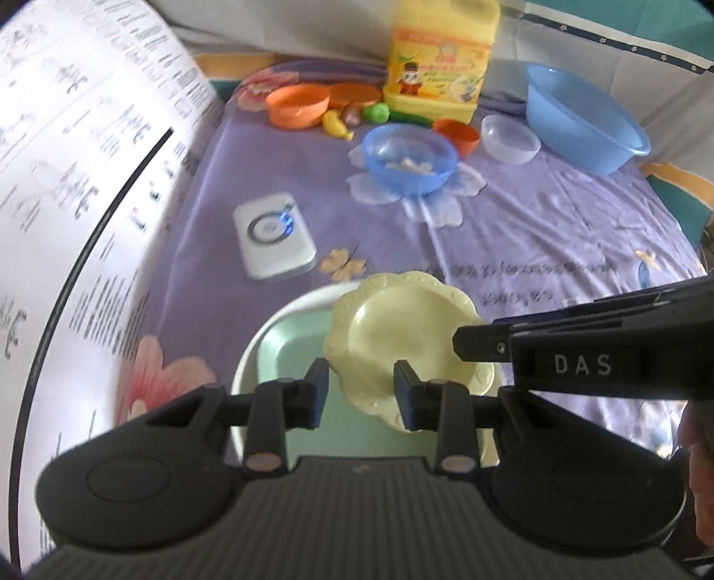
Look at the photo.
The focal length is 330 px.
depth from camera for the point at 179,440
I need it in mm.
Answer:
62 mm.
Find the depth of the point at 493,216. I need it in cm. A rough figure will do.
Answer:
35 cm.
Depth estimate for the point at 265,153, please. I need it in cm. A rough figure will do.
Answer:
38 cm.
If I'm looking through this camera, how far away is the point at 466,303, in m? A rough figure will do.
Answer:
0.19 m.
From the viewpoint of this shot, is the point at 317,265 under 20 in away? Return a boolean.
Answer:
True
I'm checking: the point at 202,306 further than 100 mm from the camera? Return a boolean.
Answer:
True
